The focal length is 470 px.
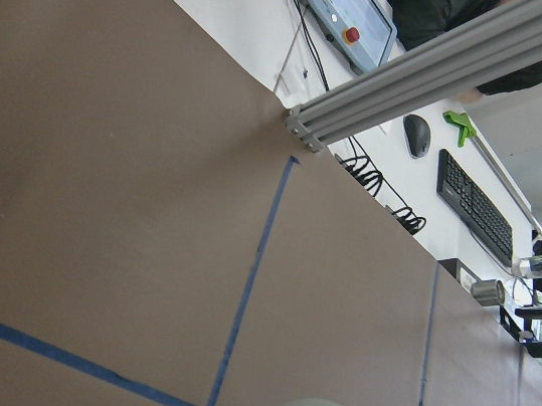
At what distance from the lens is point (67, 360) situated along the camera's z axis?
1.228 feet

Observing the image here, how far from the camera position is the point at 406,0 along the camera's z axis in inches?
47.51

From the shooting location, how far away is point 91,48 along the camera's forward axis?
45.9cm

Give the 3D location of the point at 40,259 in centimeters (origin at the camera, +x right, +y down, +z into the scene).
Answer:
(-18.7, 4.6, 37.9)

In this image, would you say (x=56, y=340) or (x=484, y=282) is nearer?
(x=56, y=340)

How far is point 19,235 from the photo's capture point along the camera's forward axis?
37.2 centimetres

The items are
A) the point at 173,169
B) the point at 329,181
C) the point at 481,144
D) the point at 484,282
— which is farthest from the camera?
the point at 481,144

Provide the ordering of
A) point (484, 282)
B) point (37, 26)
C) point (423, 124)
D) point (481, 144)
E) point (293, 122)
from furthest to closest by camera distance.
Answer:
point (481, 144), point (423, 124), point (484, 282), point (293, 122), point (37, 26)

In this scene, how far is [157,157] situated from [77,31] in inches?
5.43

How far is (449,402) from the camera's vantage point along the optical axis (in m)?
0.787

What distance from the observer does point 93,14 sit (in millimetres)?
470

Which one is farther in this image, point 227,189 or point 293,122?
point 293,122

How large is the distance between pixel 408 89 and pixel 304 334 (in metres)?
0.314

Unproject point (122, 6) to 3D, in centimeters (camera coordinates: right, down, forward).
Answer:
(-15.6, -20.5, 49.8)

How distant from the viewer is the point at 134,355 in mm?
414

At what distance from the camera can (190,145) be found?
517 millimetres

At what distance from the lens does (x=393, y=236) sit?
0.775 metres

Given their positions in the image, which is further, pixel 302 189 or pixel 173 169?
pixel 302 189

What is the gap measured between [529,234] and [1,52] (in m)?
1.670

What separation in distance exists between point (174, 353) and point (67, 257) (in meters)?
0.134

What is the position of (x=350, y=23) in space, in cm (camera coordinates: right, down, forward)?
(16.8, -38.0, 100.4)

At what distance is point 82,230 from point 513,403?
0.977 m

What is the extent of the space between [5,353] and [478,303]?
878 millimetres
